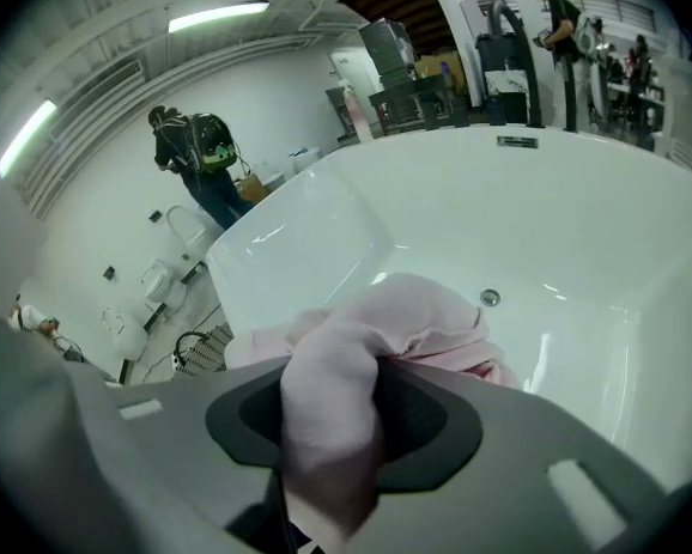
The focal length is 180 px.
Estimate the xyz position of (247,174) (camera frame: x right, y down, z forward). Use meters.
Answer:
(-1.495, -1.537, 2.285)

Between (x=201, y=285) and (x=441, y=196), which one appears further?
(x=201, y=285)

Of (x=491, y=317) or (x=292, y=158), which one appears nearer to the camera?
(x=491, y=317)

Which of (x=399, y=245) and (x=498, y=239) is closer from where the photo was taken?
(x=498, y=239)

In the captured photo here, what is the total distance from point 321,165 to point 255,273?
1.755ft

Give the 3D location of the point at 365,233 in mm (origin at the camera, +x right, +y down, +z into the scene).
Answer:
(90, -197, 805)

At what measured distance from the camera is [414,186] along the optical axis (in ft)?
1.88

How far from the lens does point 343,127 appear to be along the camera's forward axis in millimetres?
3174

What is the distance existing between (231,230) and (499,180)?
85.1 centimetres

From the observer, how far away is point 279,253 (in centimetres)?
62.7

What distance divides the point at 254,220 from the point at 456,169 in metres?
0.69

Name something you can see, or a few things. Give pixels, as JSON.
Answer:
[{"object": "cloth", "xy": [408, 318]}]

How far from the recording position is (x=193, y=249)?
1828 mm

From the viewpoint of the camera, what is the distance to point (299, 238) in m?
0.67

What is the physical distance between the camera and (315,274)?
0.70 metres

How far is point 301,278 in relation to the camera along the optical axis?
2.189 feet

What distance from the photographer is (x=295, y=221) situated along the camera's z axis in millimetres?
658

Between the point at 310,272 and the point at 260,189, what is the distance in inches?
75.52
